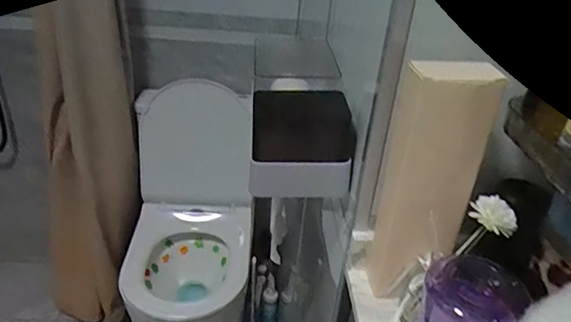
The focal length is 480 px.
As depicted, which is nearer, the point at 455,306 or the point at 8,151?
the point at 455,306

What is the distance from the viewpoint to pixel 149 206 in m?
1.43

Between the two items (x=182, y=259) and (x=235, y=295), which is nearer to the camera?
(x=235, y=295)

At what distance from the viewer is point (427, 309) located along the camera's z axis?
1.453 ft

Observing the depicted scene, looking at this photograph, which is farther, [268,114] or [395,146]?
[268,114]

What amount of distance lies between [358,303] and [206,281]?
3.144 feet

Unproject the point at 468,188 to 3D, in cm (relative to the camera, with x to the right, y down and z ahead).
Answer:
(18.6, 2.8, 49.3)

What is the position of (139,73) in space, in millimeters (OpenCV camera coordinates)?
(-399, -238, 1321)

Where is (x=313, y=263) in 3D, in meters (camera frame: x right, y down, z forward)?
(0.074, 0.273, 1.291)

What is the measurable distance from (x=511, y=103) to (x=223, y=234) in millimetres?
1059

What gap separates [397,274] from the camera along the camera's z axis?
1.826 feet

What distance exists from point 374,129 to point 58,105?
95.9 centimetres

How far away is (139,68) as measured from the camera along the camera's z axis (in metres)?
1.32

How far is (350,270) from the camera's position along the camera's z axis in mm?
610

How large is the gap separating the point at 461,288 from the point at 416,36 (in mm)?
241

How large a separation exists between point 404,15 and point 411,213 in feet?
0.66

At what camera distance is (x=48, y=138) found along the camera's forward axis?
4.345 ft

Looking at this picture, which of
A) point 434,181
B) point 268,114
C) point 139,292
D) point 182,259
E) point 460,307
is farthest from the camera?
point 182,259

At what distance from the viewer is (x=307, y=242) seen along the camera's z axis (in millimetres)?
1246

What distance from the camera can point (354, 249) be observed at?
60.2 cm

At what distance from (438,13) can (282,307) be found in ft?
3.95

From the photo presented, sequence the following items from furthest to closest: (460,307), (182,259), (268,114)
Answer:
(182,259) → (268,114) → (460,307)

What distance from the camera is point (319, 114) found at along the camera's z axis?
0.83 meters
